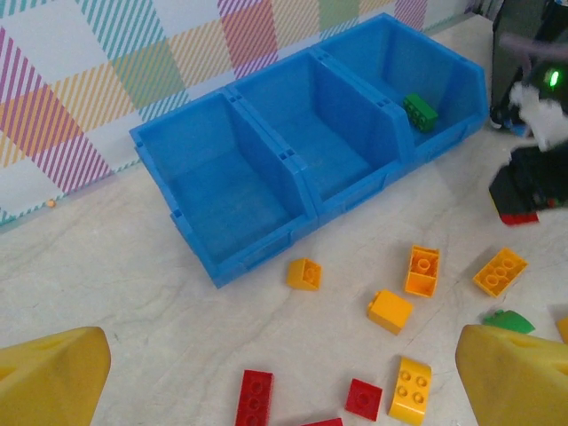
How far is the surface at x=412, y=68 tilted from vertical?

3 deg.

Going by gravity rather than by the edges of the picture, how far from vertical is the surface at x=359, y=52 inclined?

3 deg.

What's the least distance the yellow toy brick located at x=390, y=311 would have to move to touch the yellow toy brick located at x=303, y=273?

2.6 in.

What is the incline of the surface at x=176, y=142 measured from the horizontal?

88 deg.

